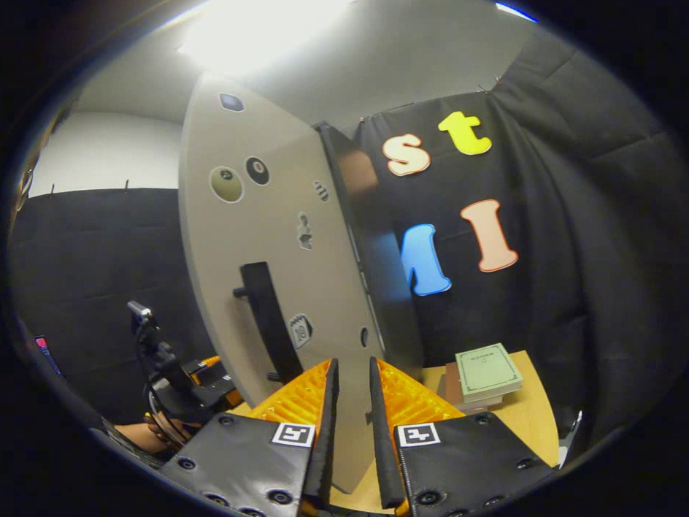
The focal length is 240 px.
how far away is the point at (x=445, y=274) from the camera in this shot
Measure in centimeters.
Roughly 20.3 cm.
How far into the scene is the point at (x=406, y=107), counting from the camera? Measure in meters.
0.212 m from the camera.
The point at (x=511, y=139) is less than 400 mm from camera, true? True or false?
True
